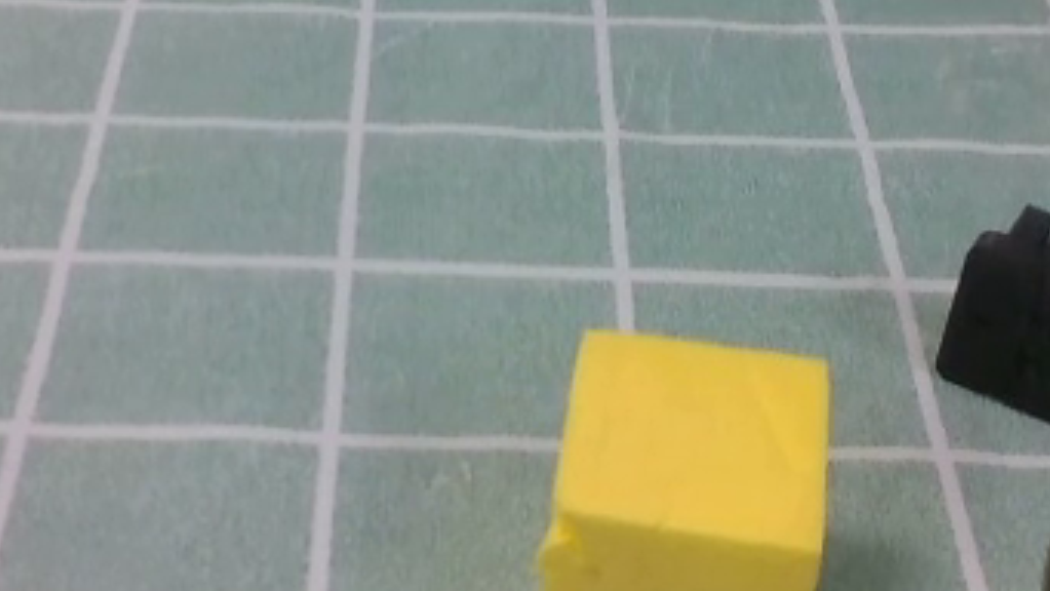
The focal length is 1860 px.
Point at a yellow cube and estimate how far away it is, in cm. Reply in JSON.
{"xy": [682, 518], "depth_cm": 23.7}
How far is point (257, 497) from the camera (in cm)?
28.3
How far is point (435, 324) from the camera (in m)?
0.314
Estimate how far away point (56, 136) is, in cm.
34.9
